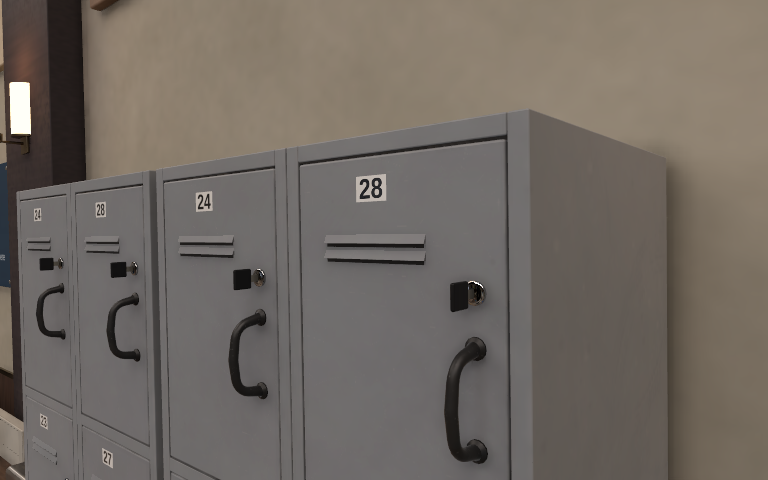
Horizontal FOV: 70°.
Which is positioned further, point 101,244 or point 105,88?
point 105,88

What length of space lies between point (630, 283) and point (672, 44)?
1.263ft

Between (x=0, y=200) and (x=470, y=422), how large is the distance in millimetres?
2955

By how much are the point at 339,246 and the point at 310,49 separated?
33.21 inches

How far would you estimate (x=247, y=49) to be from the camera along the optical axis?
4.705 feet

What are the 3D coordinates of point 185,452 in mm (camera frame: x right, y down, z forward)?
(-286, 306, 791)

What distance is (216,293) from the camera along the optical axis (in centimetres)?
73.0

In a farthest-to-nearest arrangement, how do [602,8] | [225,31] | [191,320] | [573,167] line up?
1. [225,31]
2. [602,8]
3. [191,320]
4. [573,167]

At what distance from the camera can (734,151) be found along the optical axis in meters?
0.749

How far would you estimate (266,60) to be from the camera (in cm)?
138.5

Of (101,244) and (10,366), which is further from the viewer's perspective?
(10,366)

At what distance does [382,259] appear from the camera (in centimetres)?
53.9

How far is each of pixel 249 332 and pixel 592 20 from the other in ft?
2.306

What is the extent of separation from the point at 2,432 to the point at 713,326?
2.609 m

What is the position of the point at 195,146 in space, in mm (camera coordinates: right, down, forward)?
(-552, -274, 1604)

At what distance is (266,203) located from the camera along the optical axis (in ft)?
2.156

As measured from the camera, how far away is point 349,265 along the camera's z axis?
57.2 cm

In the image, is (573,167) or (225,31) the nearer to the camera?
(573,167)

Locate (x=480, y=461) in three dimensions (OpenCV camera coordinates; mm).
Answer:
(83, 191, 473)

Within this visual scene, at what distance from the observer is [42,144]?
2.051 m

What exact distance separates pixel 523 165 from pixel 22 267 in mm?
1194

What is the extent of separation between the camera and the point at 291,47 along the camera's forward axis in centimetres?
132.4

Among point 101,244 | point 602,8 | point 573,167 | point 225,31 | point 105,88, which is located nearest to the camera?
point 573,167
